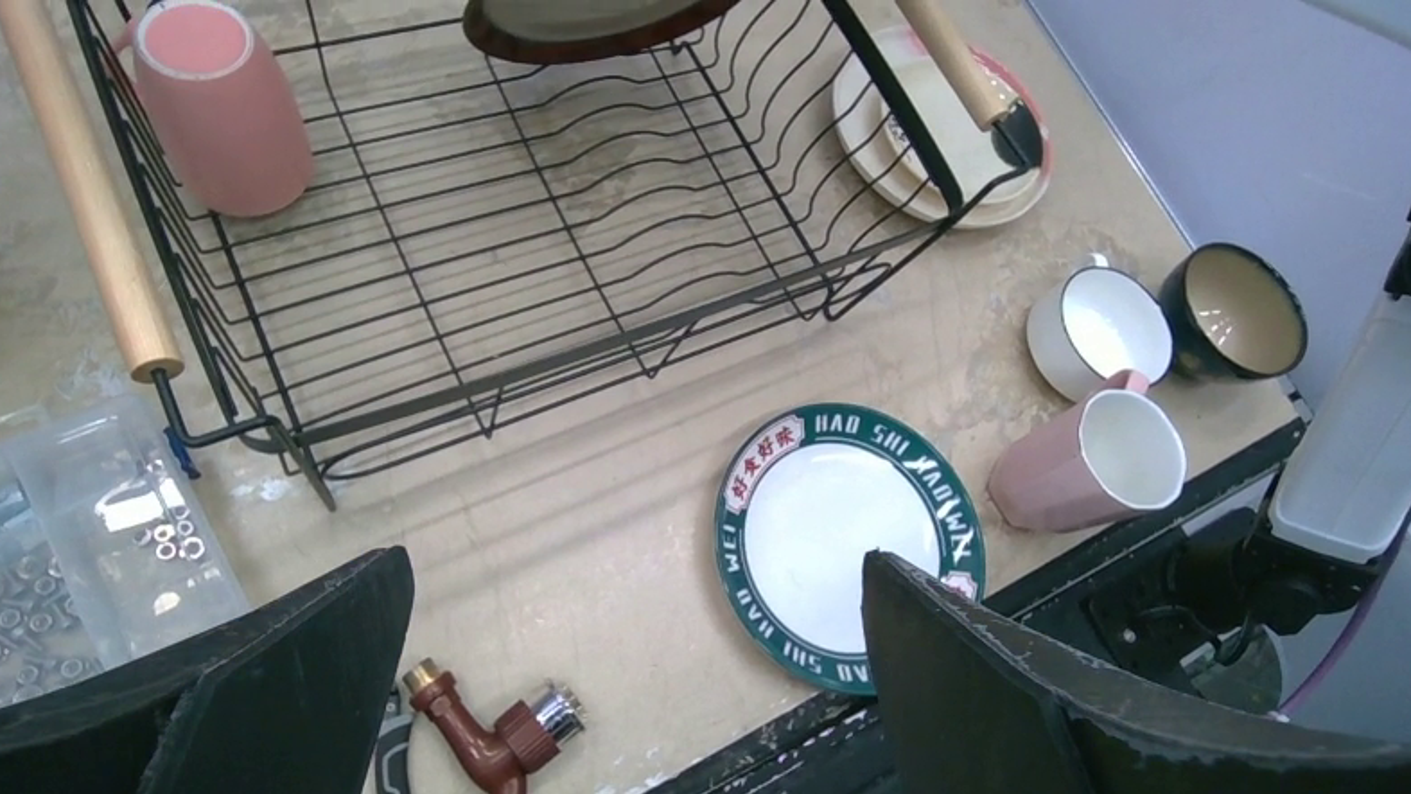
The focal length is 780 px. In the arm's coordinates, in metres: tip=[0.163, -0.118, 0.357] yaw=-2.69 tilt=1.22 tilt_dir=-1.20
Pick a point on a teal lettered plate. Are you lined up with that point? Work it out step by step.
Teal lettered plate: pixel (839, 489)
Going straight down, the gripper lands at: (526, 679)
Gap right in the image: about 0.211 m
Gap up in the image: about 0.134 m
Image right, in the arm's axes = (cos(yaw), sin(yaw)) = (cos(-2.69), sin(-2.69)) = (-0.900, -0.436)
Image up, in the arm's axes = (-sin(yaw), cos(yaw)) = (0.436, -0.900)
Move = gap right * image right + gap up * image up = 0.211 * (-0.900, -0.436) + 0.134 * (0.436, -0.900) = (-0.131, -0.213) m
Target = tip + move = (0.163, -0.118) + (-0.131, -0.213) = (0.032, -0.331) m
Length of the move = sqrt((-0.131)^2 + (-0.213)^2) = 0.250 m
Lined up (within 0.02 m)? 0.250 >= 0.02, so no
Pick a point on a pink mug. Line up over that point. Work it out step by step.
Pink mug: pixel (1092, 471)
Going straight down, the gripper lands at: (526, 679)
Gap right in the image: about 0.334 m
Gap up in the image: about 0.125 m
Image right, in the arm's axes = (cos(yaw), sin(yaw)) = (cos(-2.69), sin(-2.69)) = (-0.900, -0.436)
Image up, in the arm's axes = (-sin(yaw), cos(yaw)) = (0.436, -0.900)
Move = gap right * image right + gap up * image up = 0.334 * (-0.900, -0.436) + 0.125 * (0.436, -0.900) = (-0.246, -0.258) m
Target = tip + move = (0.163, -0.118) + (-0.246, -0.258) = (-0.083, -0.376) m
Length of the move = sqrt((-0.246)^2 + (-0.258)^2) = 0.356 m
Lined up before the move (within 0.02 m)? 0.356 >= 0.02, so no
